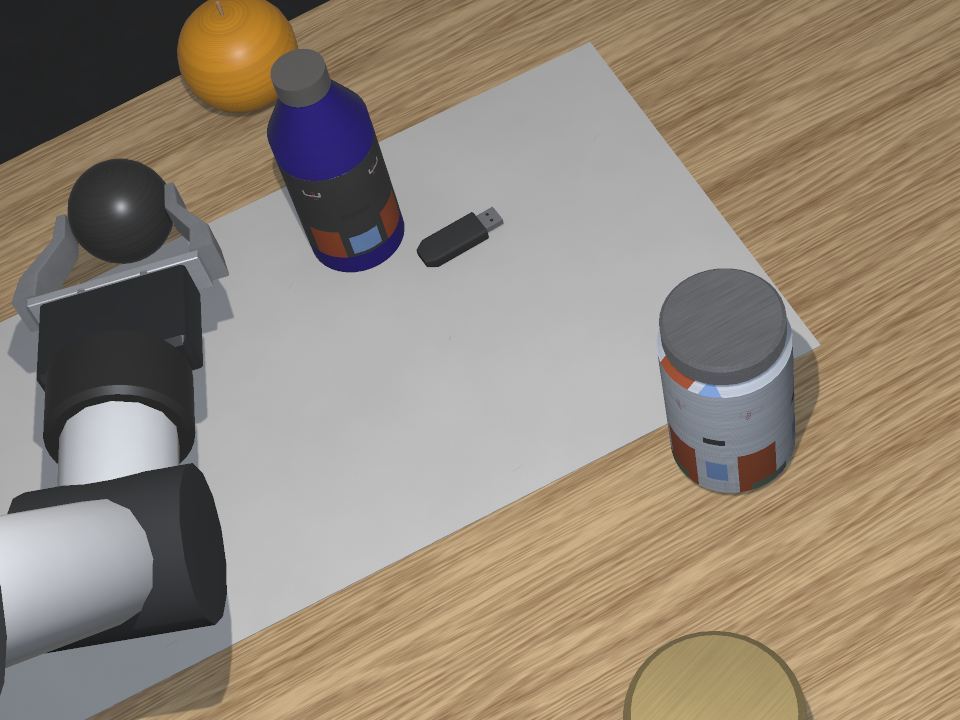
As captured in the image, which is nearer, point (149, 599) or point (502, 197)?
point (149, 599)

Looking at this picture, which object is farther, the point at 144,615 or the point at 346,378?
the point at 346,378

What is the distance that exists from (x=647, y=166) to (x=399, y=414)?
216 mm

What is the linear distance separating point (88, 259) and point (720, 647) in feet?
1.554

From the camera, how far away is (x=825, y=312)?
950 millimetres

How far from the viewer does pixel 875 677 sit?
0.831m

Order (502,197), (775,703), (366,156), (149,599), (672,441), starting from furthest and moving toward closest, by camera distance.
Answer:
1. (502,197)
2. (366,156)
3. (672,441)
4. (775,703)
5. (149,599)

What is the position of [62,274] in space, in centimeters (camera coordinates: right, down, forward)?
(-22.2, -4.6, 91.9)

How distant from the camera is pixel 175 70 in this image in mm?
2427

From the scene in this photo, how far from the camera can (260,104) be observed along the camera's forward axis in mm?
1078

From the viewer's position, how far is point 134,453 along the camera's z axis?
0.781 meters

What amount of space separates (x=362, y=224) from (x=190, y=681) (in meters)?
0.274

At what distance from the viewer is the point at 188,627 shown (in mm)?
761

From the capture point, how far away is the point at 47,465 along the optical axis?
97.9 cm

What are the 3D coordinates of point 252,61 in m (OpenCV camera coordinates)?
(-0.139, -0.182, 1.054)

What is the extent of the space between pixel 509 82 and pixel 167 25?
4.943 feet

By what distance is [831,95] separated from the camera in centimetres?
103.4
